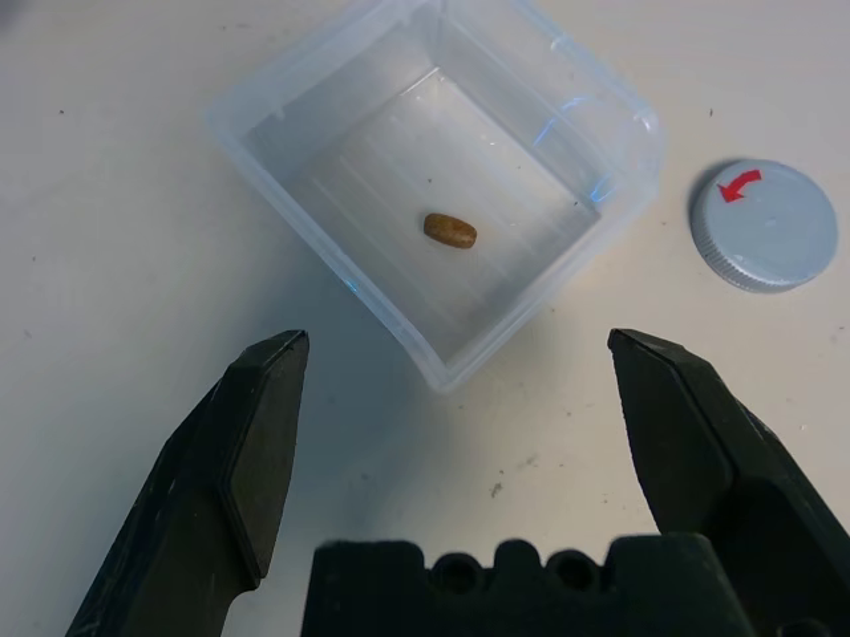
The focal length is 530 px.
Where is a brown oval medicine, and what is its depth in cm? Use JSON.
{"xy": [450, 232], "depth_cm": 18.0}
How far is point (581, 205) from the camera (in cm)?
19.5
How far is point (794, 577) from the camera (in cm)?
6.9
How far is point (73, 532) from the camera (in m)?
0.165
